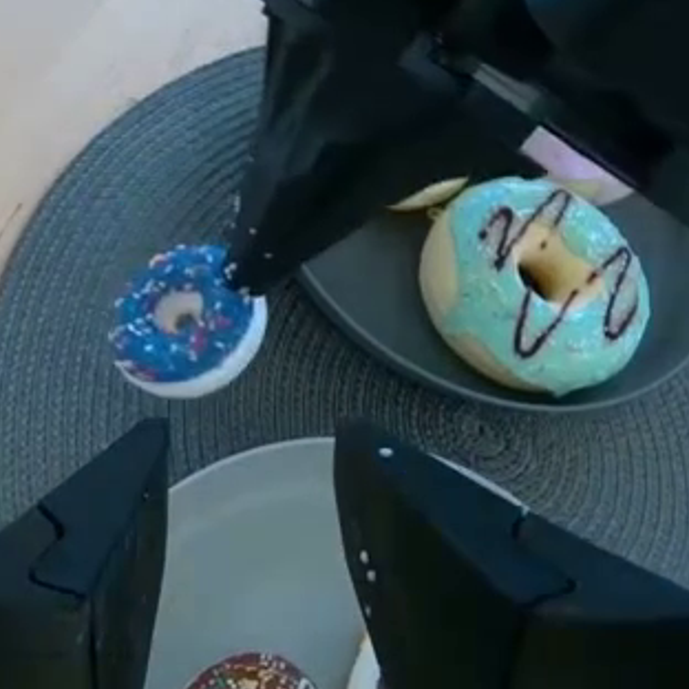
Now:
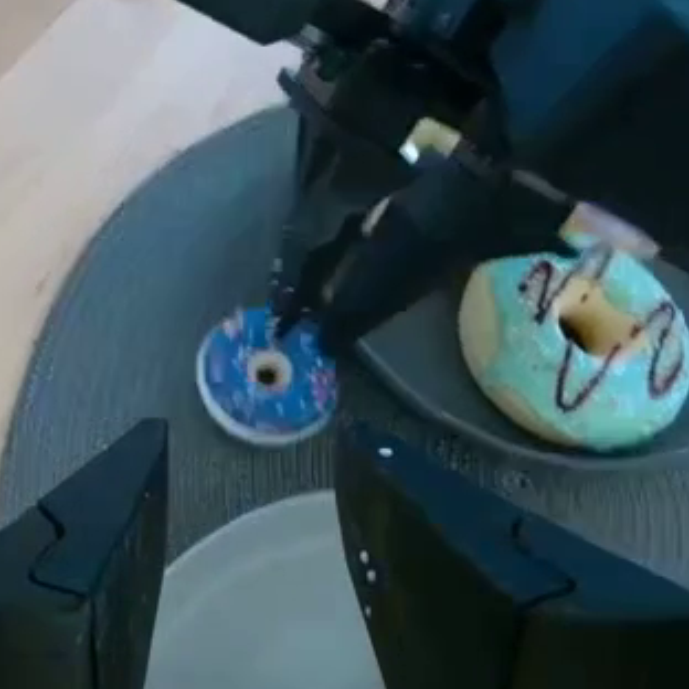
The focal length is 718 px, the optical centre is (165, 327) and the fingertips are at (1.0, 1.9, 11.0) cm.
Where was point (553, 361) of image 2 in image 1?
[512, 308]
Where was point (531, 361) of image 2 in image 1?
[490, 308]
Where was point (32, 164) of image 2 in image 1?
out of view
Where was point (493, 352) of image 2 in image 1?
[453, 299]
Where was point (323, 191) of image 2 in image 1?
[298, 115]
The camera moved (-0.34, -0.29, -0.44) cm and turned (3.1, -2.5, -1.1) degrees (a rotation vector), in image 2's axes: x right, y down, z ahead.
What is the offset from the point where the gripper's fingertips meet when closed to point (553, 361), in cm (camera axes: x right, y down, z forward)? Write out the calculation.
Match in image 1: (512, 308)
Lens distortion: small
With the camera's turn undone = (512, 308) rotated by (-3.1, 2.5, 1.1) degrees = (552, 354)
Disparity in y = 354 - 361 = -7 px, too small to triangulate
Depth by eye ≈ 24.3 cm
Right of the camera ≈ 13.3 cm
Down from the camera ≈ 1.1 cm
Offset = (right, down, depth) - fingertips = (13.3, 1.1, 24.3) - (1.0, 1.9, 11.0) = (12.3, -0.8, 13.3) cm
Between the fingers? no
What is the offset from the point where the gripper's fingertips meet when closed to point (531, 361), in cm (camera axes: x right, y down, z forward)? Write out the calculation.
Match in image 1: (490, 308)
Lens distortion: small
With the camera's turn undone = (490, 308) rotated by (-3.1, 2.5, 1.1) degrees = (529, 354)
Disparity in y = 354 - 361 = -7 px, too small to triangulate
Depth by eye ≈ 24.4 cm
Right of the camera ≈ 12.6 cm
Down from the camera ≈ 1.1 cm
Offset = (right, down, depth) - fingertips = (12.6, 1.1, 24.4) - (1.0, 1.9, 11.0) = (11.6, -0.8, 13.4) cm
Between the fingers? no
